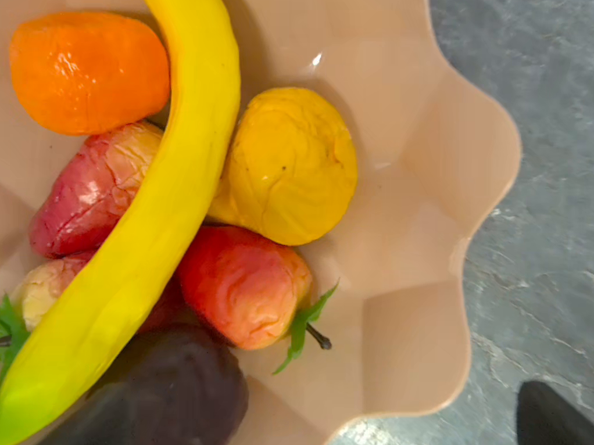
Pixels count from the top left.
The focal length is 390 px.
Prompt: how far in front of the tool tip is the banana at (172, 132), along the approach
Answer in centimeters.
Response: 8.3 centimeters

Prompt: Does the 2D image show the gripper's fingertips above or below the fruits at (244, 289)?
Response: below

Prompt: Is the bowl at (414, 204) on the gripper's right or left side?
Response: right

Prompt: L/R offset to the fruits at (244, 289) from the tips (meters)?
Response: left by 0.027 meters

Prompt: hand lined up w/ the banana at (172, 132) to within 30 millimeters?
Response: no

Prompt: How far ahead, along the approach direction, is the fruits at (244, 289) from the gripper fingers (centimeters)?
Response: 6.5 centimeters

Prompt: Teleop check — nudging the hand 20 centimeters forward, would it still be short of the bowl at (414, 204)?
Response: no

